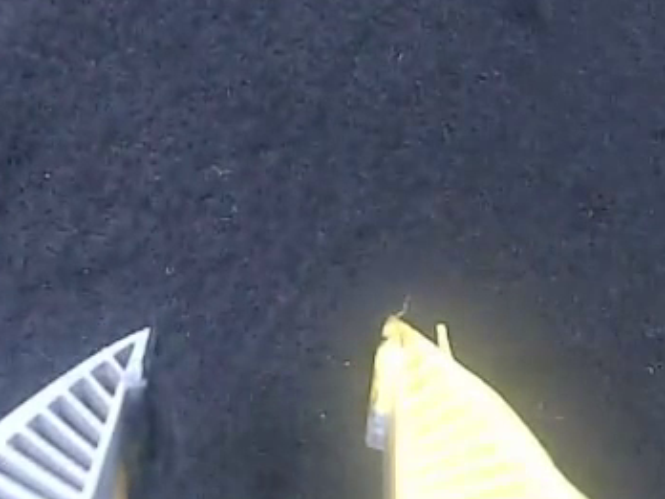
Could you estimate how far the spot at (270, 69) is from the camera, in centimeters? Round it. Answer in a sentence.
The estimated depth of the spot at (270, 69) from the camera is 21 cm.
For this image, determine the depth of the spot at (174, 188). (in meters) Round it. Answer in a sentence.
Seen from the camera, the spot at (174, 188) lies at a depth of 0.19 m.
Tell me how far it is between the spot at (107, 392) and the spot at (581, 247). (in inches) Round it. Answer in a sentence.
The straight-line distance between the spot at (107, 392) and the spot at (581, 247) is 5 in.
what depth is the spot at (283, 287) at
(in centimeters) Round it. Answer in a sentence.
The camera is separated from the spot at (283, 287) by 18 cm.
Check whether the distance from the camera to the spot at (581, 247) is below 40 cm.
Yep.
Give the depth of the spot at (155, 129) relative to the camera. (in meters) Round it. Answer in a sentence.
From where the picture was taken, the spot at (155, 129) is about 0.19 m away.
